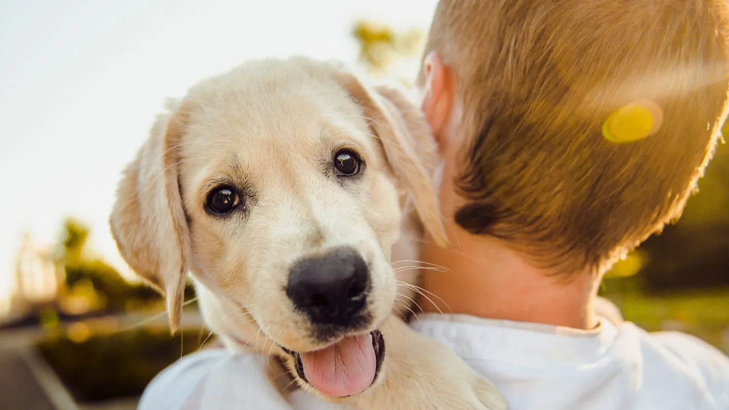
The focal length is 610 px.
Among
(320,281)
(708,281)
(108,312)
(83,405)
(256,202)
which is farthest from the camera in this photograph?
(108,312)

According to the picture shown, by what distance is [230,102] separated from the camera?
269 centimetres

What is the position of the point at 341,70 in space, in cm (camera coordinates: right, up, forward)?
(-11, 65, 293)

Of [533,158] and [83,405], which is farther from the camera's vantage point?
[83,405]

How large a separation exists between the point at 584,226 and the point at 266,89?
1.43m

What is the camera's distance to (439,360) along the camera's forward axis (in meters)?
2.15

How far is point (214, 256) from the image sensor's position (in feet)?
8.66

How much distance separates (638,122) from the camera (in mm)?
2165

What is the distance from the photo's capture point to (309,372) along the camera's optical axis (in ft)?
7.22

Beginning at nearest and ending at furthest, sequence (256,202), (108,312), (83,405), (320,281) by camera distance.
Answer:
(320,281) < (256,202) < (83,405) < (108,312)

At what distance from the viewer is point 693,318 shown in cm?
1077

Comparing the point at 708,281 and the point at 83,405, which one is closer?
the point at 83,405

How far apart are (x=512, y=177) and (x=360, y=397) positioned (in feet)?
3.11

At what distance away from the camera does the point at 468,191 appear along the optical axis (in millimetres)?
2373

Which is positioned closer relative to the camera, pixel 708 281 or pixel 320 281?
pixel 320 281

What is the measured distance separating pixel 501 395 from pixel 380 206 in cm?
89

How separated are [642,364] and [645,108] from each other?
912 millimetres

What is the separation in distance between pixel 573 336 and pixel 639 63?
962mm

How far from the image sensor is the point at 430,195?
2.50 m

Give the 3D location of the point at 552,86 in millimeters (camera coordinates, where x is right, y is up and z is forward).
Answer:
(645, 407, 2125)

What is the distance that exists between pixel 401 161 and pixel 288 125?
500 millimetres

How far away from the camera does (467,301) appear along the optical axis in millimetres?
2406

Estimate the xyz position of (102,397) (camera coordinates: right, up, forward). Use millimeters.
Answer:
(-6689, -4908, 15177)
